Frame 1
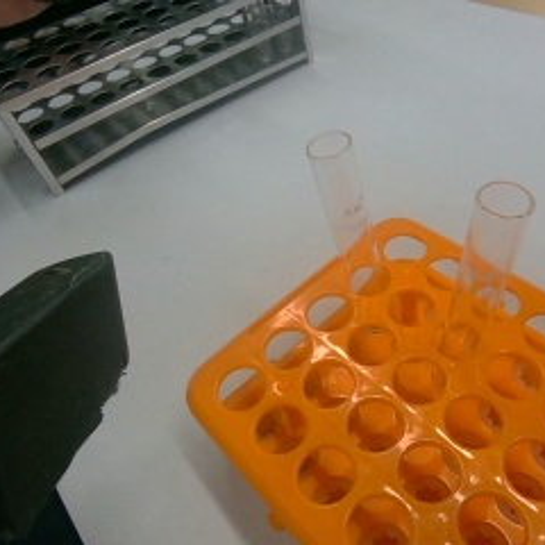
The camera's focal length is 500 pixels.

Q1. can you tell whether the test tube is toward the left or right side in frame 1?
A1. right

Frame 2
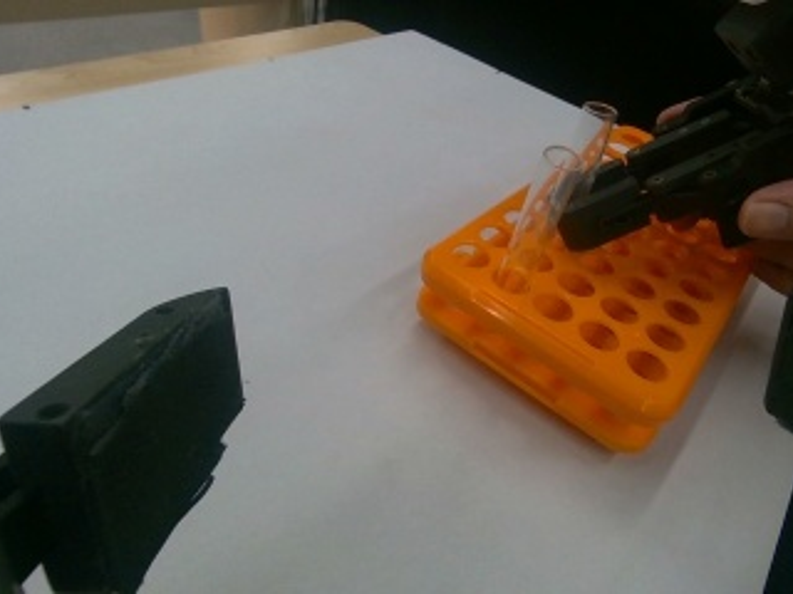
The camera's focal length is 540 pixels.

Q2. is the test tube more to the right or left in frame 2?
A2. right

